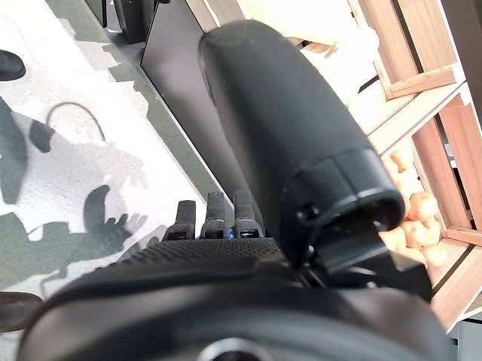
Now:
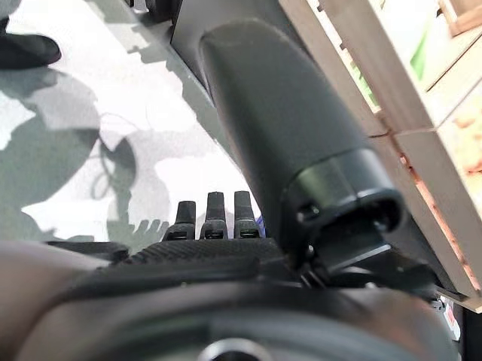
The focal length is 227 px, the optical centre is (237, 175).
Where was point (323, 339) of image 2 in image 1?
on the gripper
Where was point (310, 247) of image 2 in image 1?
on the gripper
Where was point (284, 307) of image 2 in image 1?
on the gripper
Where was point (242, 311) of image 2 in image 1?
on the gripper
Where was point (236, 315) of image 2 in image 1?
on the gripper
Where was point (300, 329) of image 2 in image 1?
on the gripper
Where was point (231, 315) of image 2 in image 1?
on the gripper
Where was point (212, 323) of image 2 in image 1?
on the gripper
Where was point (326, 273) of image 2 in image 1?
on the gripper
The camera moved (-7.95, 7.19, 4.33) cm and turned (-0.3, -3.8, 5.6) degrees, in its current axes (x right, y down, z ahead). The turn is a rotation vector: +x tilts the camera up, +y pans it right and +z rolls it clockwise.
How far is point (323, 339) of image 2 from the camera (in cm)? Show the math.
Match in image 1: it moves with the camera, so can't triangulate
Depth ~ 4.5 cm
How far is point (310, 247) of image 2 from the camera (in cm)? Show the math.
Match in image 1: it moves with the camera, so can't triangulate
Depth ~ 5.8 cm
